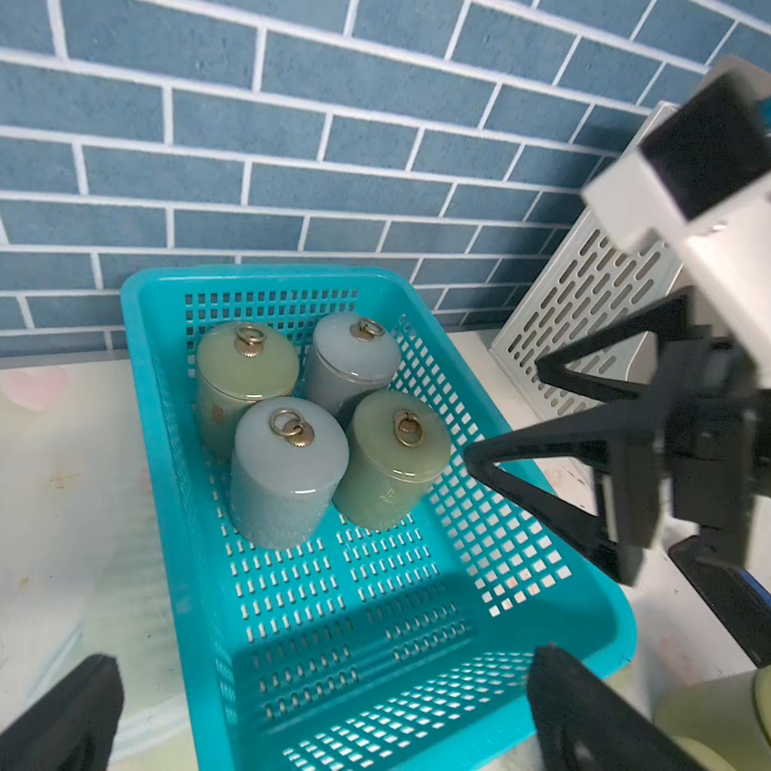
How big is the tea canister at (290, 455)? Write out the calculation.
Real size ≈ 11.0 cm
Endpoints: (279, 548), (297, 398)
Size in the image = √((297 - 279)² + (548 - 398)²) = 151 px
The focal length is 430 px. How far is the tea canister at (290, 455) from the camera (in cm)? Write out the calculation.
Depth = focal length · real size / size in the image = 430 · 11.0 / 151 = 31.3 cm
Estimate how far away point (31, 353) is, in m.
0.424
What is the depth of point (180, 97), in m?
0.307
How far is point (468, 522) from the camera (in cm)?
36.1
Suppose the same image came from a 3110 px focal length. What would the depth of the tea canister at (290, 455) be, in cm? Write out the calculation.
Depth = focal length · real size / size in the image = 3110 · 11.0 / 151 = 226.6 cm
